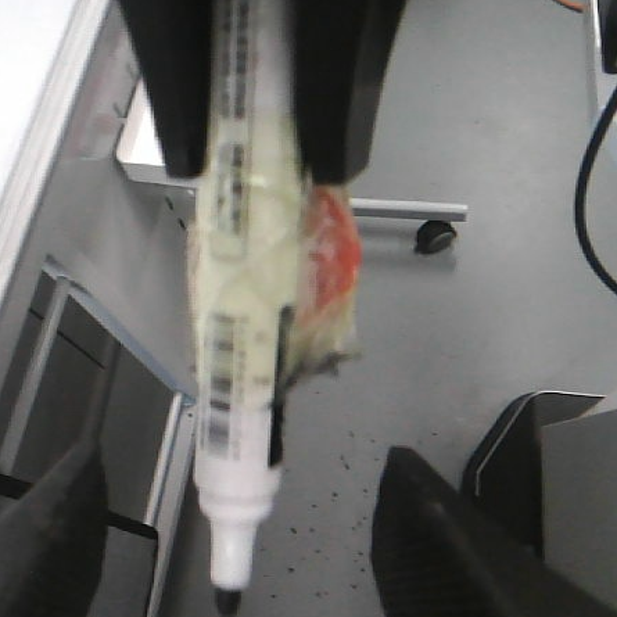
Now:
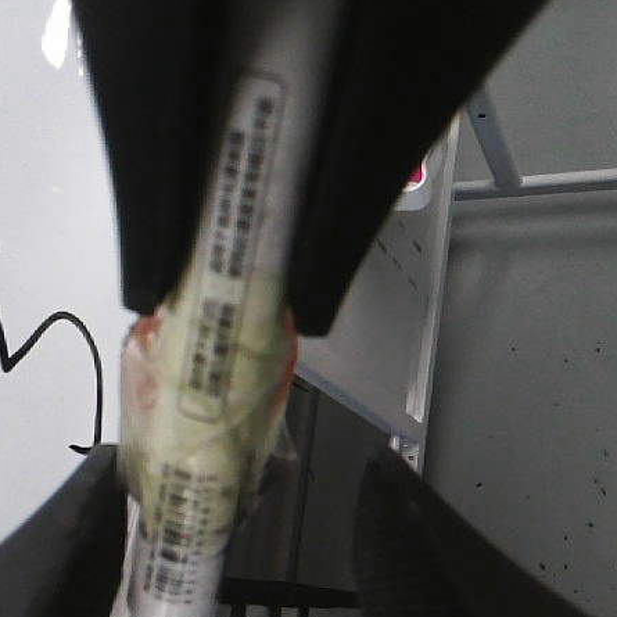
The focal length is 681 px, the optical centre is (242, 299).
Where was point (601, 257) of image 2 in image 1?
[363, 272]
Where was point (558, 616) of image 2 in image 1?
on the gripper
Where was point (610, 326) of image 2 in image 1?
[365, 330]
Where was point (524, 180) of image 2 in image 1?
hidden
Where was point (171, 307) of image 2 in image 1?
moved
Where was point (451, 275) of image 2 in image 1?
hidden
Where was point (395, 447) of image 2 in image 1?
[178, 404]
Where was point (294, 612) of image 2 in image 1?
hidden
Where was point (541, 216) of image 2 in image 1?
hidden
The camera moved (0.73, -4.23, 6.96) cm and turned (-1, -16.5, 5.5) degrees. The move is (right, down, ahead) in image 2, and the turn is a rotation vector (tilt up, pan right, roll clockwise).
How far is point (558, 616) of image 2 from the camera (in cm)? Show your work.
In image 1: it moves with the camera, so can't triangulate
Estimated depth ≈ 7.0 cm
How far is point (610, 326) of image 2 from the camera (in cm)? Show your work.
In image 1: (365, 330)
Lens distortion: small
Corrected for the turn = (365, 330) rotated by (1, 16.5, -5.5) degrees = (587, 297)
Parallax in y = 297 - 326 = -29 px
Pixels from centre = 297 - 299 = -2 px
Depth = (focal length * move down - pixels from centre * move ahead) / parallax = (681 * (-4.23) - (-2) * 6.96) / (-29) = (-2880.63 - (-13.92)) / (-29) = -2866.71 / (-29) = 98.9 cm
